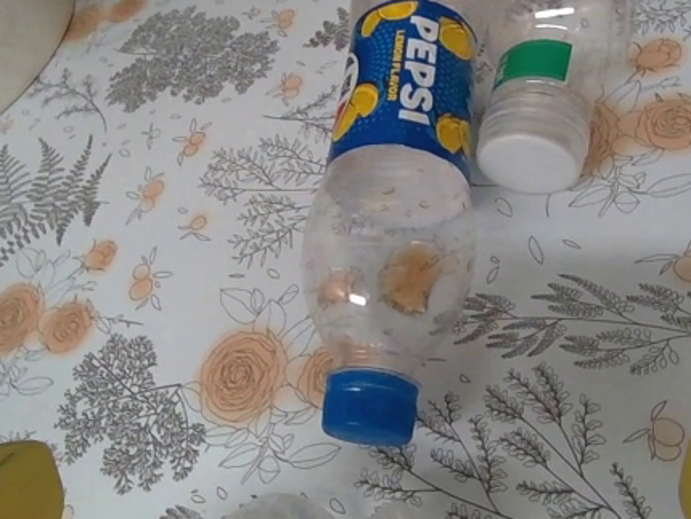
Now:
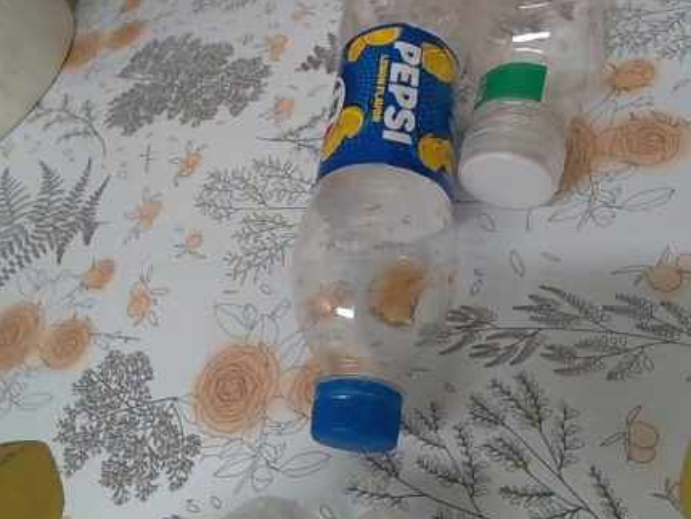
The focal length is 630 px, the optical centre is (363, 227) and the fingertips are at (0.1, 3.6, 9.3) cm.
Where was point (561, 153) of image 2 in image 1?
[586, 135]
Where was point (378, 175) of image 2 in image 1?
[393, 157]
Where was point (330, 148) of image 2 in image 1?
[342, 128]
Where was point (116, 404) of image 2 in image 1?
[118, 390]
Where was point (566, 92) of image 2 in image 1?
[589, 71]
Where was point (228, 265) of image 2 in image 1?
[234, 248]
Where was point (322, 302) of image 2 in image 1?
[332, 289]
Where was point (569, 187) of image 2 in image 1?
[591, 171]
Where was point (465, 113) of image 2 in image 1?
[482, 92]
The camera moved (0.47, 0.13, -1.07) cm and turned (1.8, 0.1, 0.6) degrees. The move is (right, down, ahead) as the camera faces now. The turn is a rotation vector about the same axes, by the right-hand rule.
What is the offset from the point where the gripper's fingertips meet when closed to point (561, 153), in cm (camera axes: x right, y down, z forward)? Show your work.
Match in image 1: (586, 135)
Lens distortion: small
With the camera's turn undone = (586, 135) rotated by (-1.8, -0.1, -0.6) degrees = (583, 153)
Shift in x = 583 − 561 = 22 px
Pixels from centre = 583 − 363 = 220 px
Depth = (focal length × move right − pixels from centre × move ahead) / shift = (630 × 0.47 − 220 × (-1.07)) / 22 = (296.1 − (-235.4)) / 22 = 531.5 / 22 = 24.2 cm
Right of the camera = (x − centre x) × depth / focal length = (561 − 363) × 24.2 / 630 = 7.6 cm
Down from the camera = (y − centre y) × depth / focal length = (153 − 227) × 24.2 / 630 = -2.8 cm
Offset = (right, down, depth) − fingertips = (7.6, -2.8, 24.2) − (0.1, 3.6, 9.3) = (7.5, -6.4, 14.9) cm
Between the fingers? no
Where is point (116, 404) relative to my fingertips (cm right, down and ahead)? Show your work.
Match in image 1: (118, 390)
Lens distortion: small
With the camera's turn undone = (118, 390) rotated by (-1.8, -0.1, -0.6) degrees = (116, 414)
Shift in y = 414 − 404 = 10 px
Pixels from centre = 414 − 227 = 187 px
Depth = (focal length × move down − pixels from centre × move ahead) / shift = (630 × 0.13 − 187 × (-1.07)) / 10 = (81.9 − (-200.09)) / 10 = 281.99 / 10 = 28.2 cm
Right of the camera = (x − centre x) × depth / focal length = (116 − 363) × 28.2 / 630 = -11.1 cm
Down from the camera = (y − centre y) × depth / focal length = (404 − 227) × 28.2 / 630 = 7.9 cm
Offset = (right, down, depth) − fingertips = (-11.1, 7.9, 28.2) − (0.1, 3.6, 9.3) = (-11.2, 4.3, 18.9) cm
Between the fingers? no
